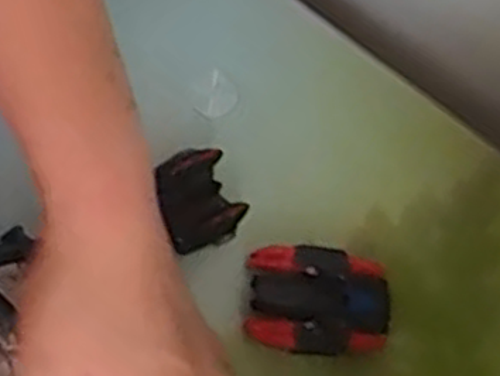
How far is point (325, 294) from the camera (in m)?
0.47
